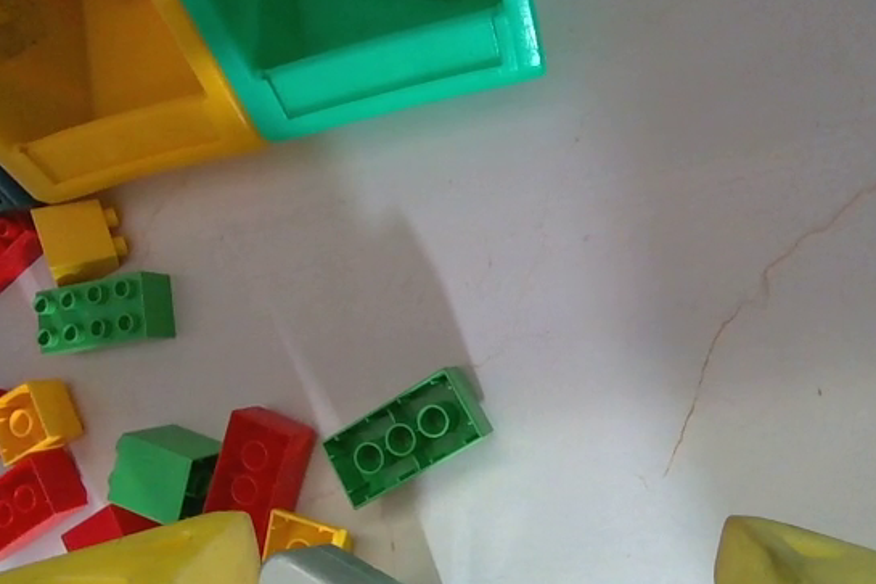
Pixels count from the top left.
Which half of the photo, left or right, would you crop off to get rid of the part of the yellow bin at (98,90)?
left

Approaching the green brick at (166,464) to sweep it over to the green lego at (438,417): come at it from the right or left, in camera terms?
left

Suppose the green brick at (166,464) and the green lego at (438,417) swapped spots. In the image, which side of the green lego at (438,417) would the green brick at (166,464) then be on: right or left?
right

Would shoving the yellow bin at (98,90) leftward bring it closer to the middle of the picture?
no

